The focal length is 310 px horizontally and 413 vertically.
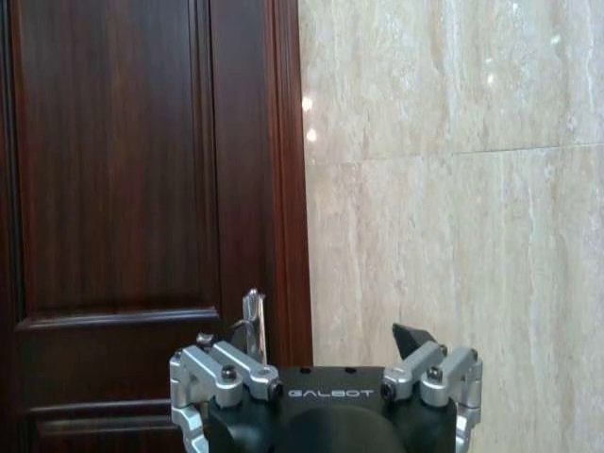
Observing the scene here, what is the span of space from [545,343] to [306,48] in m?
0.530

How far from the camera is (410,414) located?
0.379 ft

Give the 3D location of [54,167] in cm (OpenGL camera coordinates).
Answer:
(-52.7, 10.3, -63.9)

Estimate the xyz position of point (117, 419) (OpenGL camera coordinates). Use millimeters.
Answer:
(-396, -296, -642)

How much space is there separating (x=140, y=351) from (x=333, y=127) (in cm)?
52.0

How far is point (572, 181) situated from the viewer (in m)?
0.483

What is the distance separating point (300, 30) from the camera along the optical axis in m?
0.508

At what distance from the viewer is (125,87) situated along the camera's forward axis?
63.1 cm

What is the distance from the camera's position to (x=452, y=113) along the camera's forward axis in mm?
491

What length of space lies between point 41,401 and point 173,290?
0.341 meters

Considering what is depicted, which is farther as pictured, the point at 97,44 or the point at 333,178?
the point at 97,44

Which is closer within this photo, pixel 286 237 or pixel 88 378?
pixel 286 237

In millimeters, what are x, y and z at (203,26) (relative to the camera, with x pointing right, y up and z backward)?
(-207, 315, -621)

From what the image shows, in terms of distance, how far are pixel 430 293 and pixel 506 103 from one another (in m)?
0.259

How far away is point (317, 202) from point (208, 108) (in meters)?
0.291

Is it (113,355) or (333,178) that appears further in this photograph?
(113,355)

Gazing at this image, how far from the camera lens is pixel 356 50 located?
499mm

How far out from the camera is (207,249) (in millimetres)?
626

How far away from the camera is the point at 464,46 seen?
489 millimetres

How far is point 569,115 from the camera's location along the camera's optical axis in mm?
482

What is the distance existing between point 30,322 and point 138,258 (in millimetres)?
256
